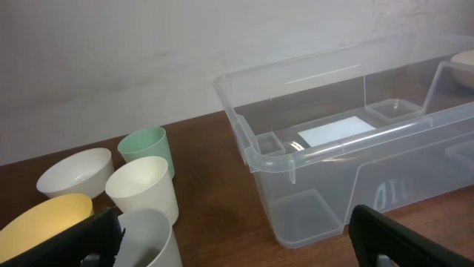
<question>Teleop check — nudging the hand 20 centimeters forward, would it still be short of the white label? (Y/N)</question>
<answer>Y.</answer>
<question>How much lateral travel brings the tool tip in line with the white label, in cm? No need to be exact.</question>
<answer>21 to the right</answer>
